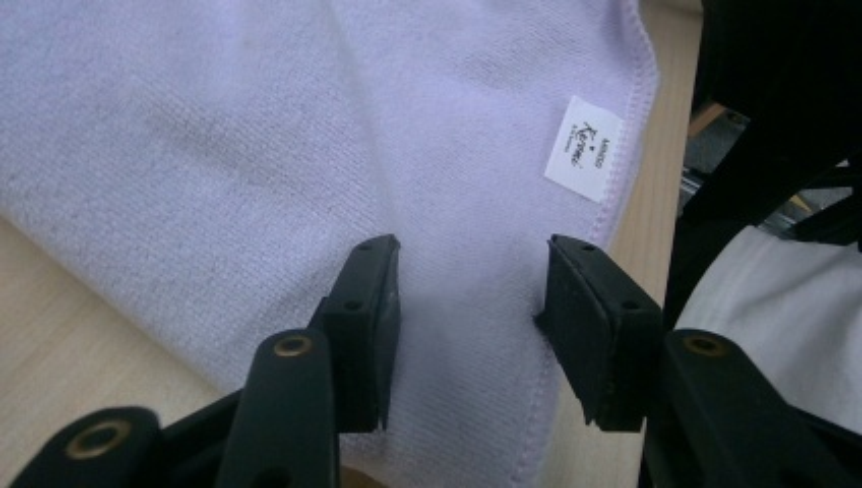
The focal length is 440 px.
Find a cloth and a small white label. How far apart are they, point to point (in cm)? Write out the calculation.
Cloth: at (238, 135), depth ~ 10.4 cm
Small white label: at (588, 137), depth ~ 17.0 cm
Difference in the image plane ~ 10.8 cm
Depth difference = 17.0 - 10.4 = 6.6 cm
Distance = sqrt(difference in the image plane**2 + depth difference**2) = sqrt(10.8**2 + 6.6**2) = 12.7 cm
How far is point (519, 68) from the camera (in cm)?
17.4
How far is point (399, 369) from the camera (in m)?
0.10
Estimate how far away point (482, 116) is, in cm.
16.0
